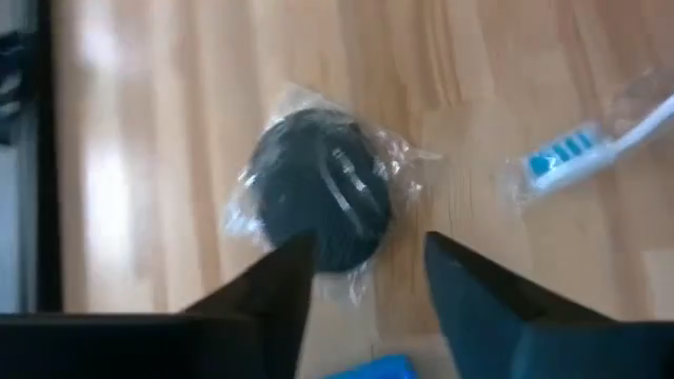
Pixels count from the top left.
Tell me the sideways offset of the toothbrush at pixel 581,153 relative to the end effector.
=> Right 103 millimeters.
Going 100 millimeters along the direction the fingers point: short of the toothbrush at pixel 581,153 still?
=> No.
wrist view, fingers at the toothbrush at pixel 581,153, up or down?
=> Up.
